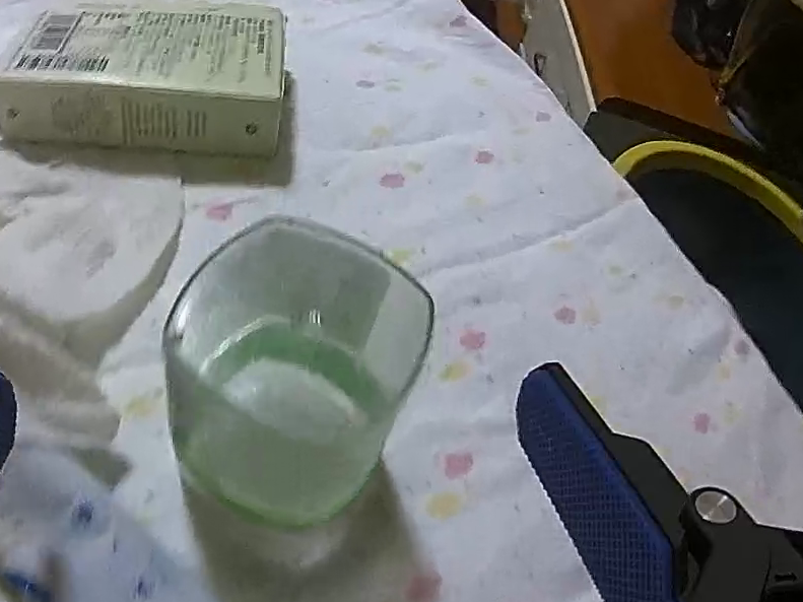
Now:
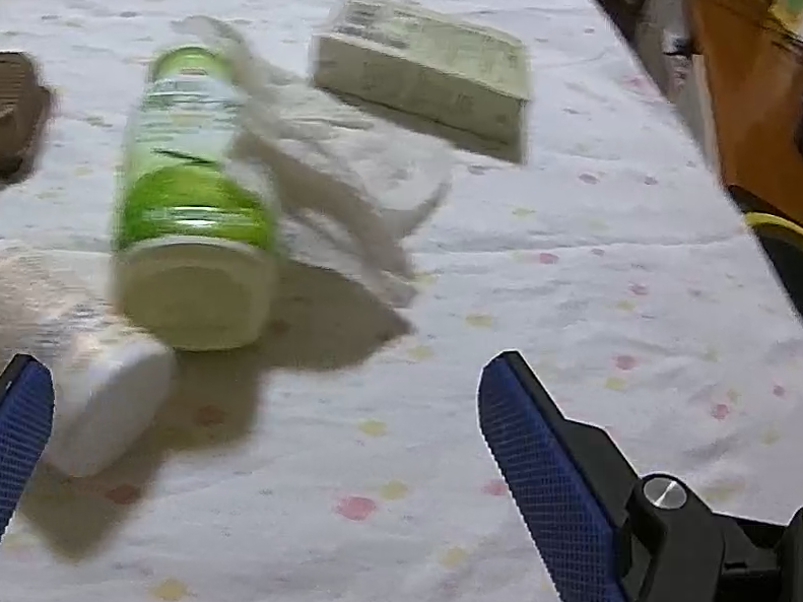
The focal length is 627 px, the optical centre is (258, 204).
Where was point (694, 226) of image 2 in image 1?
[555, 209]
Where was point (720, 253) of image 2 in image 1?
[596, 237]
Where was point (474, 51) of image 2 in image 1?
[205, 43]
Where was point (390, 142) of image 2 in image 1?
[93, 205]
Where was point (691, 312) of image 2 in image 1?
[563, 346]
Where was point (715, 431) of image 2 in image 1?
hidden
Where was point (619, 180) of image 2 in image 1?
[439, 168]
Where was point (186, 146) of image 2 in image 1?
out of view
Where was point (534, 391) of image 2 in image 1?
on the gripper
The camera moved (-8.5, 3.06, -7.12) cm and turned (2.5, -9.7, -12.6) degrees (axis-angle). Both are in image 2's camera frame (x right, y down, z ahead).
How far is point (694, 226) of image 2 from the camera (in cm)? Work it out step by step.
In image 1: (555, 209)
Lens distortion: too large to triangulate
Estimated depth ≈ 28.8 cm
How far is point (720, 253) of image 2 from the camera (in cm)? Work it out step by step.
In image 1: (596, 237)
Lens distortion: too large to triangulate
Estimated depth ≈ 27.4 cm
